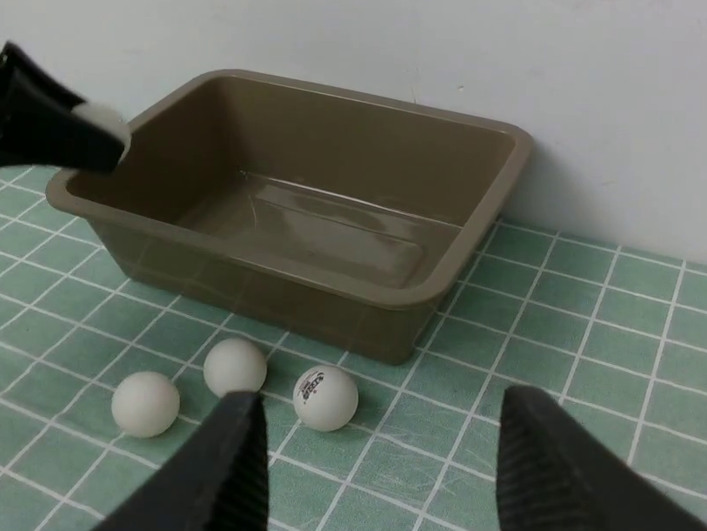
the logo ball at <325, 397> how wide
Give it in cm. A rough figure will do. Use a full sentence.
For the logo ball at <325, 397>, the width is 4 centimeters.
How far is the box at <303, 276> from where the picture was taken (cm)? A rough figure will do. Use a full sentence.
The box at <303, 276> sits 48 centimeters from the camera.
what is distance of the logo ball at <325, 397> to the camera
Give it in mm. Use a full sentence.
The estimated depth of the logo ball at <325, 397> from the camera is 478 millimeters.
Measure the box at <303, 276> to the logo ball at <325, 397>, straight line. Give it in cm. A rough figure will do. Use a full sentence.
A string stretched from the box at <303, 276> to the logo ball at <325, 397> would measure 7 centimeters.
